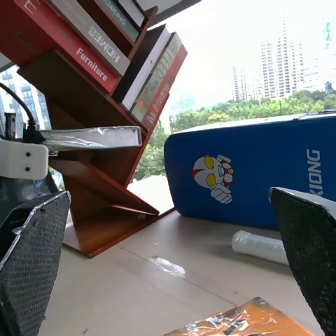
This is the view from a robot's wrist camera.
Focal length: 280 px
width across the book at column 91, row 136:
3.1 cm
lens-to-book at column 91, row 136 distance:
40.5 cm
